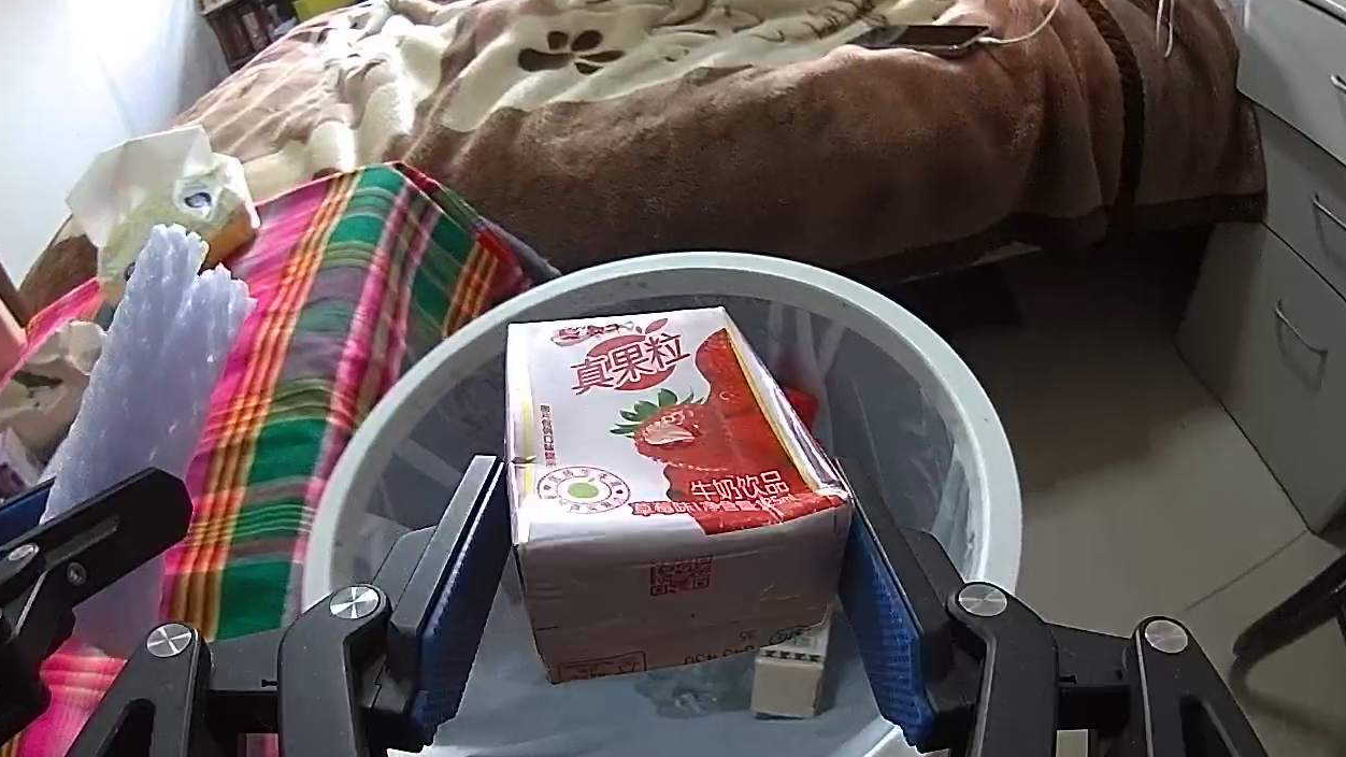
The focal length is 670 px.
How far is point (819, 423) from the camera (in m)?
0.279
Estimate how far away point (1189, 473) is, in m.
0.614
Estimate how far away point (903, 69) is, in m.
0.543
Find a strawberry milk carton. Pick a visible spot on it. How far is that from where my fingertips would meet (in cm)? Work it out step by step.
Where the fingertips would meet: pixel (662, 494), depth ≈ 12.9 cm
Strawberry milk carton: pixel (683, 519), depth ≈ 9.5 cm
Forward = object depth - fingertip depth = 9.5 - 12.9 = -3.4 cm
Right of the fingertips ≈ 0.3 cm
Down from the fingertips ≈ -0.5 cm
Distance = √(forward² + right² + down²) = √((-3.4)² + 0.3² + (-0.5)²) = 3.4 cm
